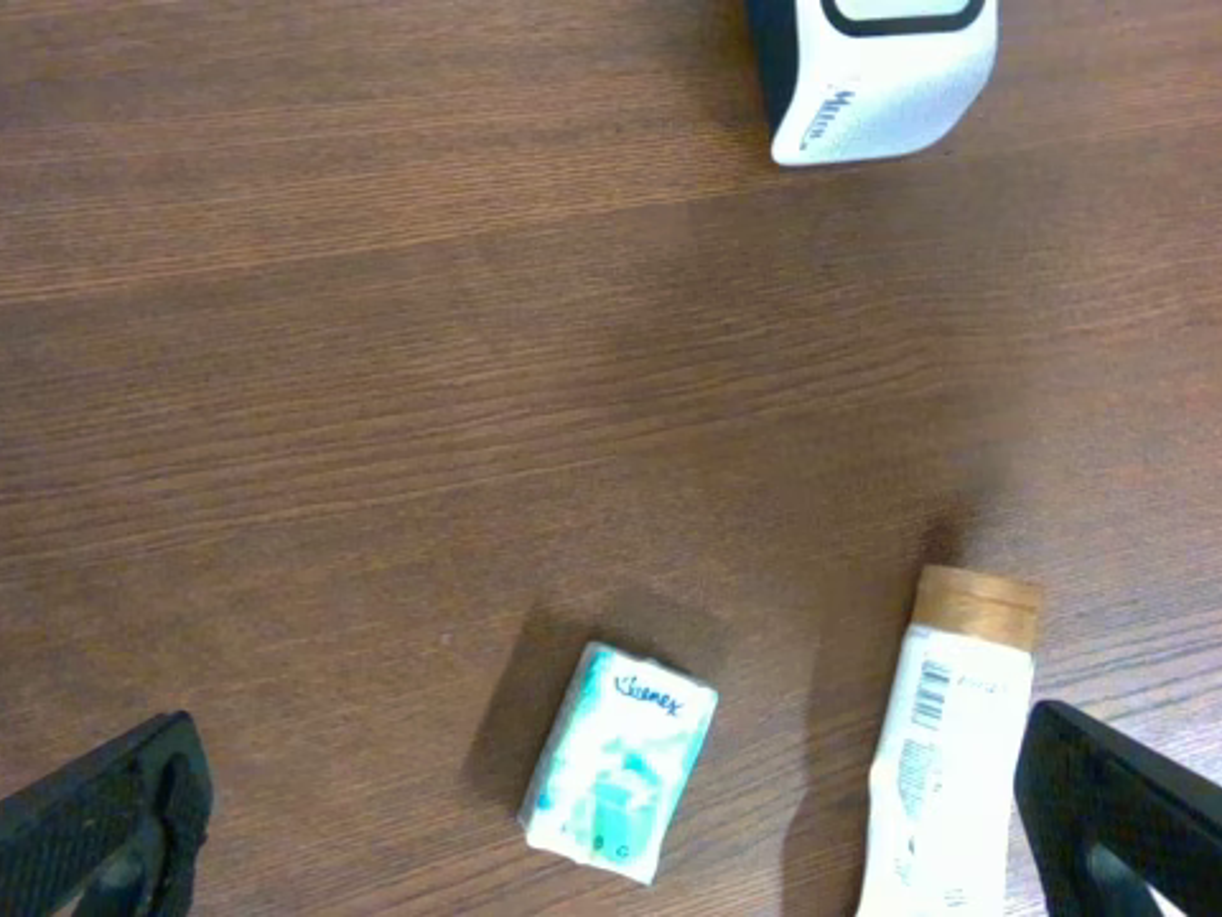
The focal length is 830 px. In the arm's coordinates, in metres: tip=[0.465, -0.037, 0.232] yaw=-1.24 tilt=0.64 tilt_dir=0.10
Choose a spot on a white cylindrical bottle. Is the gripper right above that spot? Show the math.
White cylindrical bottle: pixel (958, 701)
Where the gripper would land: (512, 640)
Gap right in the picture ≈ 0.176 m
Gap up in the picture ≈ -0.022 m
Picture right, in the arm's axes = (cos(yaw), sin(yaw)) = (cos(-1.24), sin(-1.24)) = (0.325, -0.946)
Picture up, in the arm's axes = (-sin(yaw), cos(yaw)) = (0.946, 0.325)
Move = gap right × picture right + gap up × picture up = 0.176 × (0.325, -0.946) + (-0.022) × (0.946, 0.325) = (0.036, -0.174) m
Goal = tip + move = (0.465, -0.037) + (0.036, -0.174) = (0.501, -0.211) m
Length of the move = √(0.036² + (-0.174)²) = 0.178 m
Lined up (within 0.02 m)? 0.178 ≥ 0.02, so no
